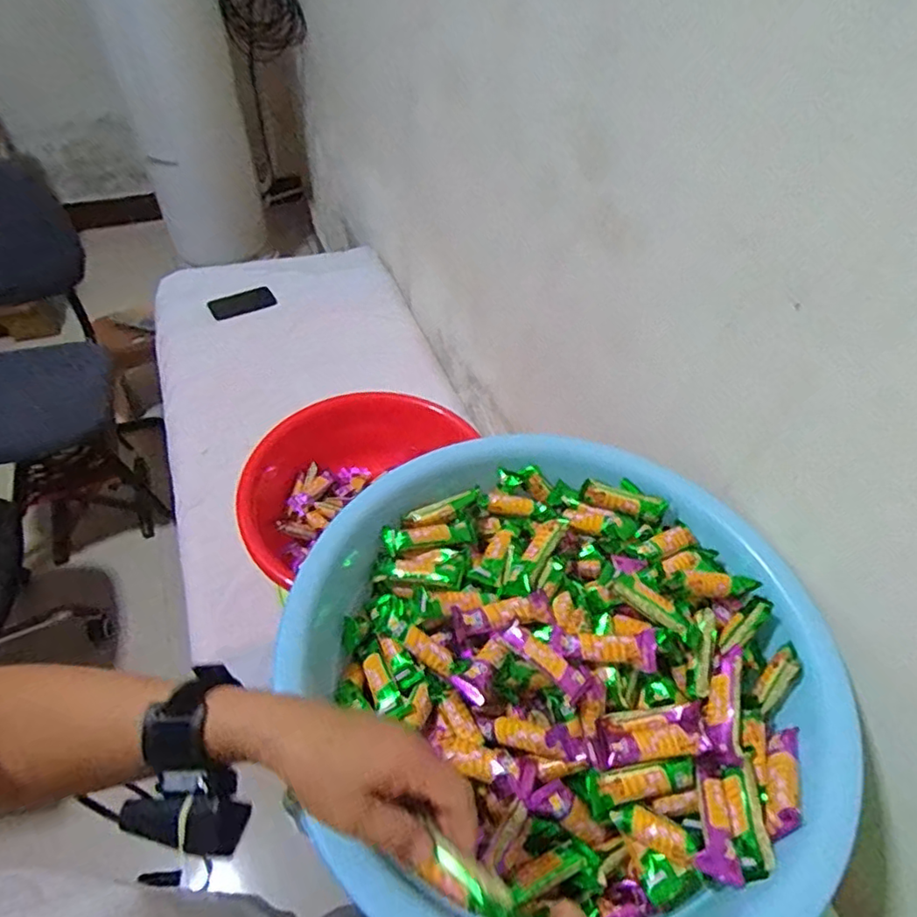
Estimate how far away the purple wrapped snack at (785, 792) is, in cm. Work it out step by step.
Opposite edges: (779, 731), (783, 838)
True span ≈ 8.1 cm
Span in the image = √((783 - 779)² + (838 - 731)²) = 107 px
Focal length ≈ 600 px
Depth = focal length · true span / span in the image = 600 · 8.1 / 107 = 45.4 cm
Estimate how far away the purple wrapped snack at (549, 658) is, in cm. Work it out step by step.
Opposite edges: (508, 627), (584, 694)
True span ≈ 8.6 cm
Span in the image = √((584 - 508)² + (694 - 627)²) = 101 px
Depth = focal length · true span / span in the image = 600 · 8.6 / 101 = 51.1 cm
